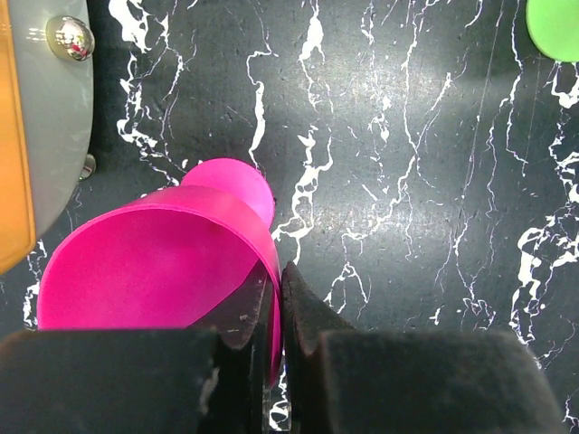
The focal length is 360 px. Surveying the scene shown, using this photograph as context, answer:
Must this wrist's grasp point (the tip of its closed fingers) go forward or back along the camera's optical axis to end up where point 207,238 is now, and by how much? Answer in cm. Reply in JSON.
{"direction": "forward", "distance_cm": 2.7}

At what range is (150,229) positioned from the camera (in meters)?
0.16

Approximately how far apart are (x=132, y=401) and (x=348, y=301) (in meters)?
0.28

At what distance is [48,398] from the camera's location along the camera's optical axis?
0.03 metres

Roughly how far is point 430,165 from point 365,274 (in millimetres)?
100

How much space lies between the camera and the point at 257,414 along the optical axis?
6.8 centimetres

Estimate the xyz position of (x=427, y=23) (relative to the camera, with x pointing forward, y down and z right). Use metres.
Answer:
(0.240, -0.134, 0.099)

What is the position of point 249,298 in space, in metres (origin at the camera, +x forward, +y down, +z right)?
(0.095, 0.021, -0.009)

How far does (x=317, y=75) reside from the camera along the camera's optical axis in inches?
9.86

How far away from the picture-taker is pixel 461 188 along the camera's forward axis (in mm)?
272

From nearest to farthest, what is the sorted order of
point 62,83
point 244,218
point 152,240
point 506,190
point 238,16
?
point 244,218, point 152,240, point 62,83, point 238,16, point 506,190

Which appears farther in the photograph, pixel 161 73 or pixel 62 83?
pixel 161 73

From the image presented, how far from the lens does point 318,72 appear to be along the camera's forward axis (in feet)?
0.82

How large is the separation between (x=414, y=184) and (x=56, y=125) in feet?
0.79

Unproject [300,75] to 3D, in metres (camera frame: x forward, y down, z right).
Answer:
(0.250, -0.102, 0.013)

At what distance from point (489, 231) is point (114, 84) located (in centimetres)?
30.8

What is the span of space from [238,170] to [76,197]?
13.2 centimetres

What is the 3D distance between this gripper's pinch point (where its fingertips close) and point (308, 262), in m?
0.14

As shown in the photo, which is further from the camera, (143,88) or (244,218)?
(143,88)

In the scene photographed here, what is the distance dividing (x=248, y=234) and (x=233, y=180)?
0.14m

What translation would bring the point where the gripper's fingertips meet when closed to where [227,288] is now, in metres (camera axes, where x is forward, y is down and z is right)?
(0.027, 0.016, -0.026)

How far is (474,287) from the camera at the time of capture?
0.30 metres

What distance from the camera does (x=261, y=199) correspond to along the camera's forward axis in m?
0.26

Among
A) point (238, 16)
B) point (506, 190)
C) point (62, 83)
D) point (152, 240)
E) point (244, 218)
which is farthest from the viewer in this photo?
point (506, 190)

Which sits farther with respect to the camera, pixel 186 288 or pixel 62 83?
pixel 62 83

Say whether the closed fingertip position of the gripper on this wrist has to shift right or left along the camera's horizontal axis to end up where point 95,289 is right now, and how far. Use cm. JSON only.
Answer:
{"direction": "left", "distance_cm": 7.4}

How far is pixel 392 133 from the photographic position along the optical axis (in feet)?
0.86
